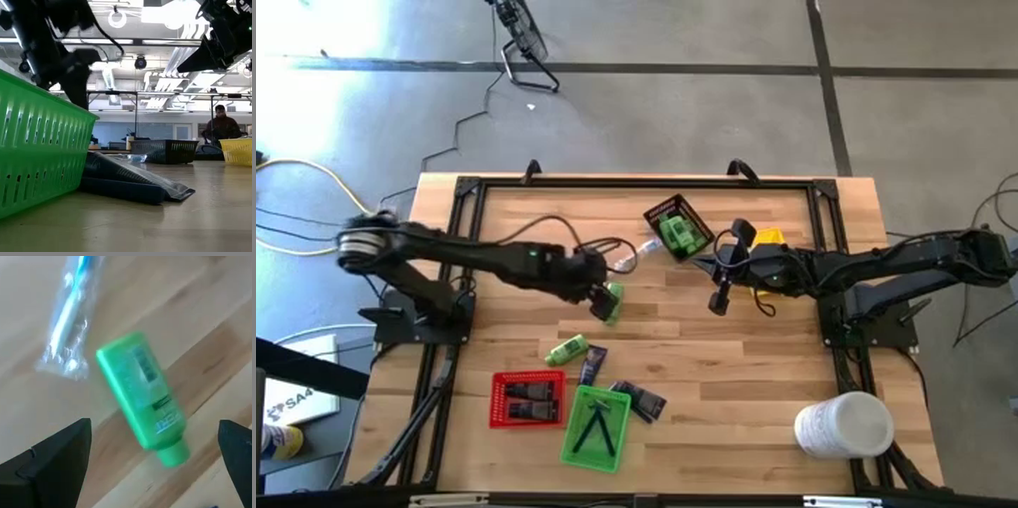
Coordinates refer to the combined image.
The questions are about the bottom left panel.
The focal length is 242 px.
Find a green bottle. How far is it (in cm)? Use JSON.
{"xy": [143, 397], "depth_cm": 16.7}
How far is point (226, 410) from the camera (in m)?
0.214
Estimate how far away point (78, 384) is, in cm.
18.1
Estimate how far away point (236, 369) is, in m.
0.218
